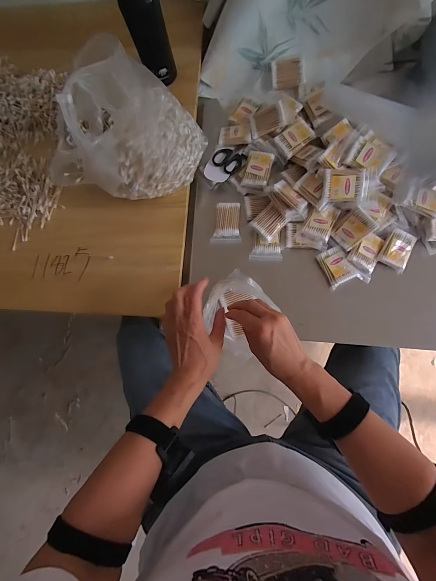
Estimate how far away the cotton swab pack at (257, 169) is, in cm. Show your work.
Edges: (263, 152), (253, 187)
Real size ≈ 7.8 cm
Apparent size = √((263 − 253)² + (187 − 152)²) = 36 px
Focal length ≈ 280 px
Distance from the camera = focal length × real size ÷ apparent size = 280 × 7.8 ÷ 36 = 60.7 cm
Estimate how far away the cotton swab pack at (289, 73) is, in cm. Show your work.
Edges: (287, 57), (287, 90)
Real size ≈ 7.1 cm
Apparent size = 90 − 57 = 33 px
Distance from the camera = focal length × real size ÷ apparent size = 280 × 7.1 ÷ 33 = 60.2 cm
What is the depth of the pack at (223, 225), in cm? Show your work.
Edges: (225, 202), (225, 242)
Real size ≈ 8.5 cm
Apparent size = 242 − 202 = 40 px
Distance from the camera = focal length × real size ÷ apparent size = 280 × 8.5 ÷ 40 = 59.5 cm
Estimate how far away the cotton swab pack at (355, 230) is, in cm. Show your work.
Edges: (336, 242), (369, 212)
Real size ≈ 8.6 cm
Apparent size = √((369 − 336)² + (242 − 212)²) = 45 px
Distance from the camera = focal length × real size ÷ apparent size = 280 × 8.6 ÷ 45 = 53.5 cm
